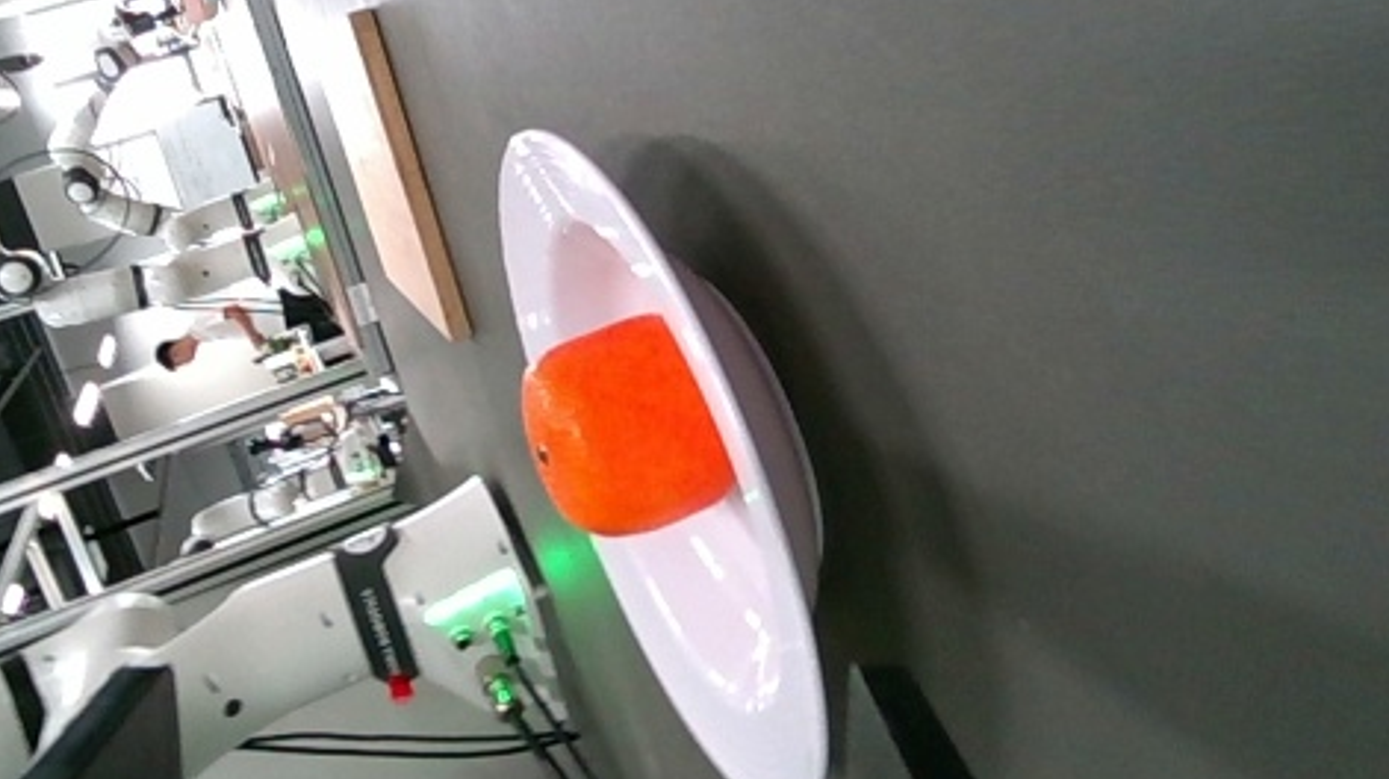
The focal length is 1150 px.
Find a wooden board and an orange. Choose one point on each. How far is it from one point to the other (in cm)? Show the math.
Wooden board: at (364, 89), depth: about 80.6 cm
Orange: at (620, 426), depth: about 32.8 cm
Offset across the image: about 24.3 cm
Depth offset = 80.6 - 32.8 = 47.8 cm
Distance = sqrt(offset across the image^2 + depth offset^2) = sqrt(24.3^2 + 47.8^2) = 53.6 cm
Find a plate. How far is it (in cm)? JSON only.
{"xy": [712, 588], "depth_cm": 39.1}
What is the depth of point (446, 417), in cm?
119.5
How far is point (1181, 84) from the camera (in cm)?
15.2
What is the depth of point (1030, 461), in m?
0.21
